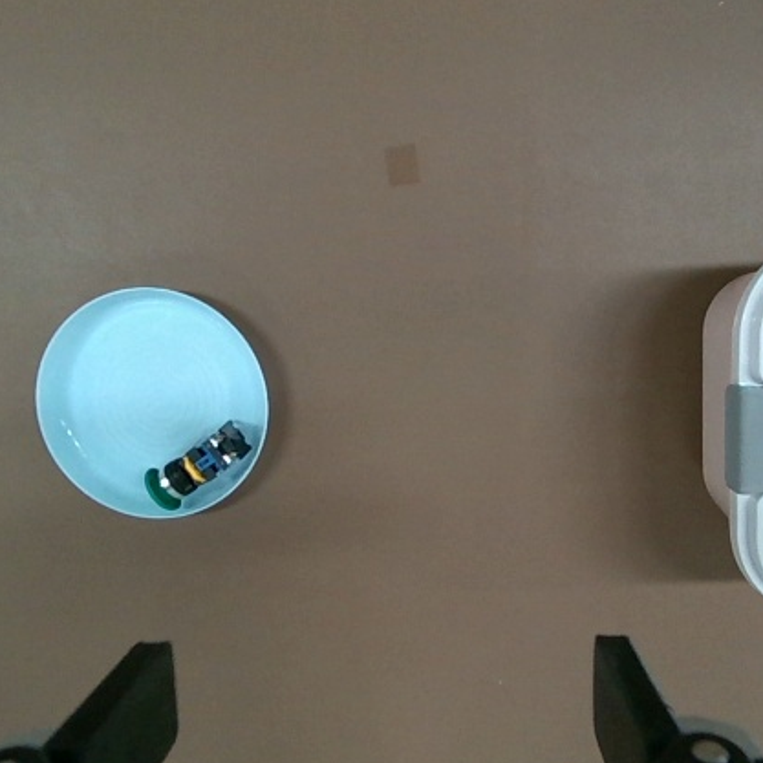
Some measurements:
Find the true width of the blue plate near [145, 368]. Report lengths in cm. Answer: 19 cm
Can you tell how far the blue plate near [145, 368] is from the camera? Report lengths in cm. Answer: 57 cm
